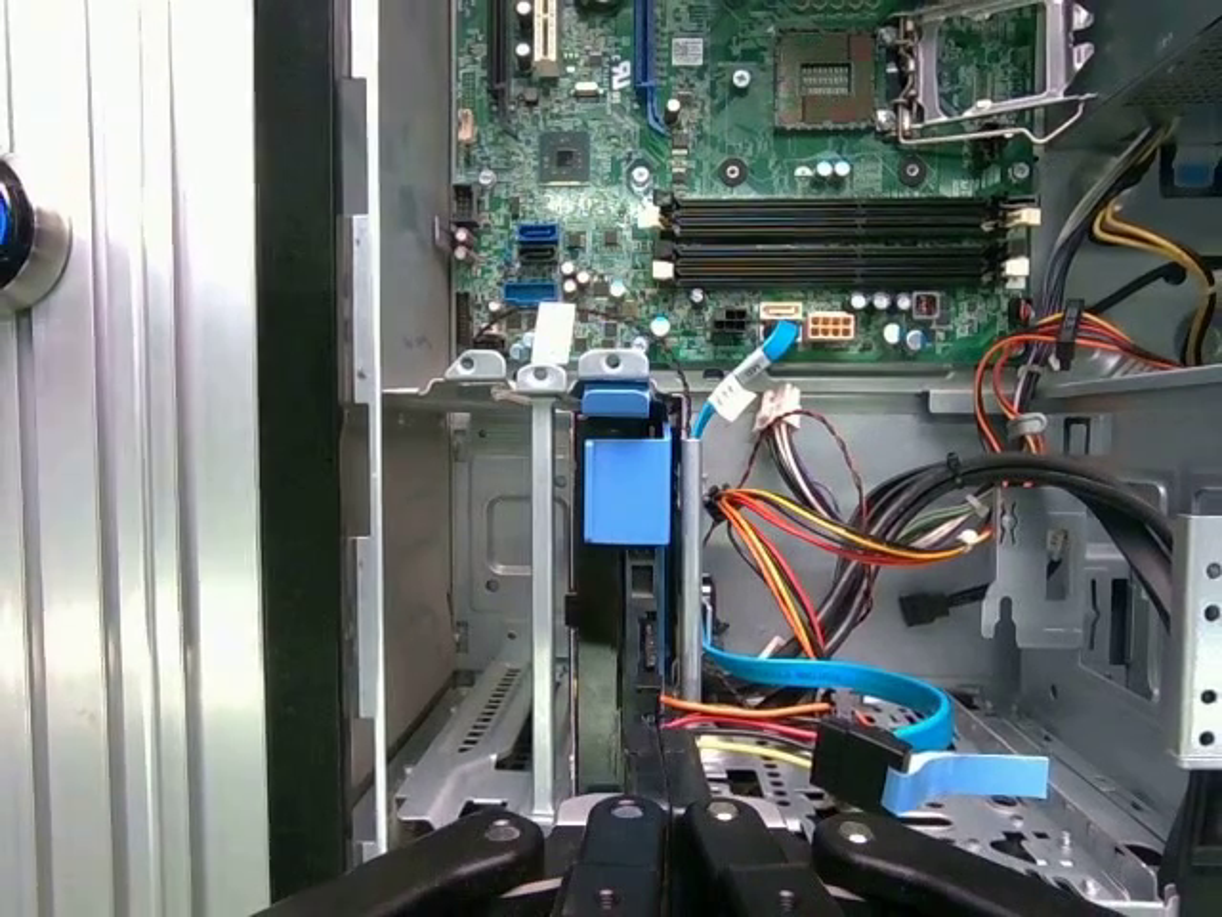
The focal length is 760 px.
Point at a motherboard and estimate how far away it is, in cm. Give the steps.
Pixel: (690, 170)
Endpoints: (455, 183), (1032, 183)
Span in pixels = 1032 - 455 = 577 px
Actual span ≈ 24.4 cm
Depth = focal length · actual span / span in pixels = 760 · 24.4 / 577 = 32.1 cm
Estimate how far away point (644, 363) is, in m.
0.18
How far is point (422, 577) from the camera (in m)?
0.30
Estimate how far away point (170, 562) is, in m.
0.36
